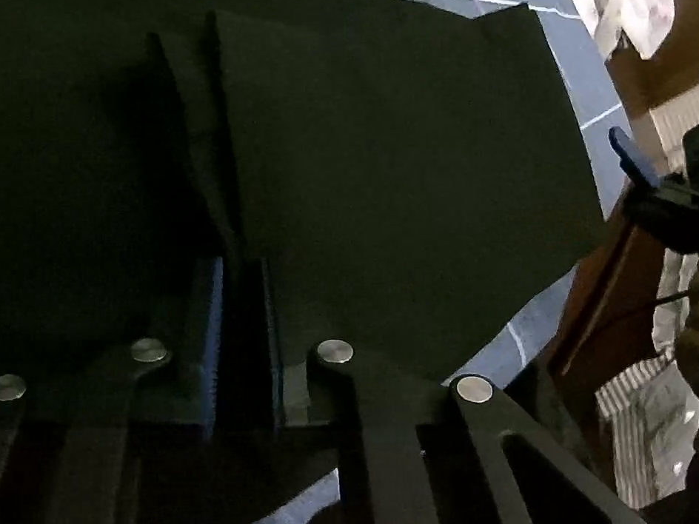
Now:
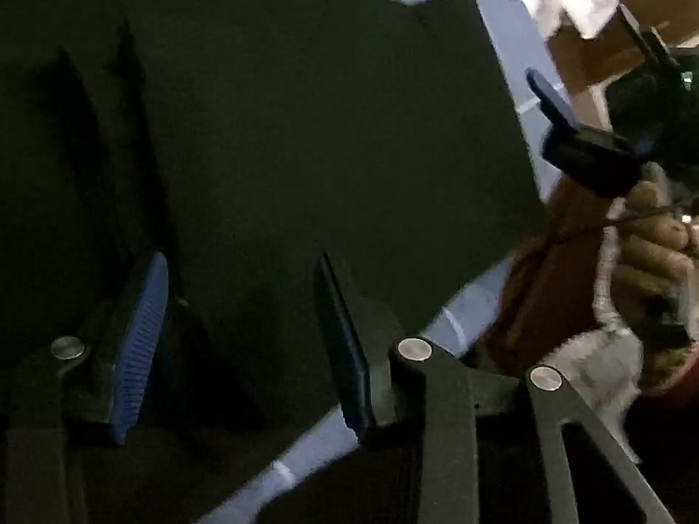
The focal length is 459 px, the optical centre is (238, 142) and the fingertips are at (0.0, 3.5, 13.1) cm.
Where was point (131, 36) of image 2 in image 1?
[215, 28]
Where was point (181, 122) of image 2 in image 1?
[260, 122]
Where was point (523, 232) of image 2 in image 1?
[587, 246]
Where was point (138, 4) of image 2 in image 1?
[214, 9]
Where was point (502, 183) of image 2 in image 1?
[566, 196]
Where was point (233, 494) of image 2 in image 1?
[289, 501]
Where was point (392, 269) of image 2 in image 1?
[460, 279]
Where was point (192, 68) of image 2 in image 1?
[270, 70]
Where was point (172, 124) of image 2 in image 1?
[252, 124]
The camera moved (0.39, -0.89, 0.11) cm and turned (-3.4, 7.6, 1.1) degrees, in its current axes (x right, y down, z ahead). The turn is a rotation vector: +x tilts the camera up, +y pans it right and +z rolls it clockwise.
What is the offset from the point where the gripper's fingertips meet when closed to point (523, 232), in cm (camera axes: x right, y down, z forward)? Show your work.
Match in image 1: (587, 246)
Lens distortion: too large to triangulate
Estimated depth: about 24.8 cm
Right of the camera: about 18.3 cm
Down from the camera: about 5.7 cm
Offset = (right, down, depth) - fingertips = (18.3, 5.7, 24.8) - (0.0, 3.5, 13.1) = (18.3, 2.2, 11.7) cm
Would the fingertips close on that exact spot? no
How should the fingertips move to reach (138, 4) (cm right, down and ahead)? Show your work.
Match in image 1: (214, 9)
Lens distortion: small
With the camera's turn undone = (214, 9) rotated by (3.4, -7.6, -1.1) degrees = (148, -22)
Shift in y = -22 - 4 = -26 px
Pixels from centre = -22 - 142 = -164 px
Depth = (focal length * move down - pixels from centre * move ahead) / shift = (459 * (-0.89) - (-164) * 0.11) / (-26) = (-408.51 - (-18.04)) / (-26) = -390.47 / (-26) = 15.0 cm
Right of the camera: about -3.4 cm
Down from the camera: about -4.8 cm
Offset = (right, down, depth) - fingertips = (-3.4, -4.8, 15.0) - (0.0, 3.5, 13.1) = (-3.4, -8.3, 1.9) cm
Would the fingertips close on that exact spot? no
